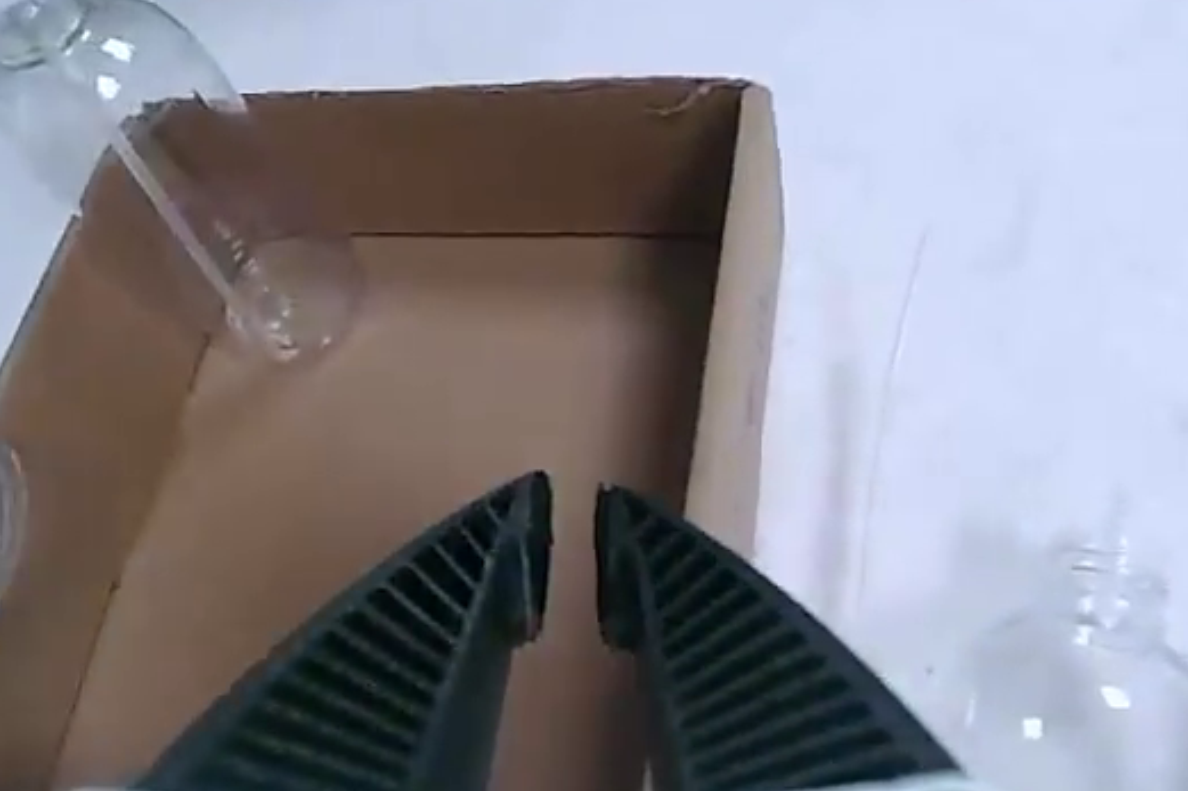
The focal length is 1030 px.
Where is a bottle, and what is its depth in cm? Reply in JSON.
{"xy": [101, 80], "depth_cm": 21.2}
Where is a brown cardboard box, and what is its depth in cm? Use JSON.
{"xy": [573, 242], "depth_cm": 30.6}
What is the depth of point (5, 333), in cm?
35.1
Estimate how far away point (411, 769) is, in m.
0.089
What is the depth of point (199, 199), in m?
0.251
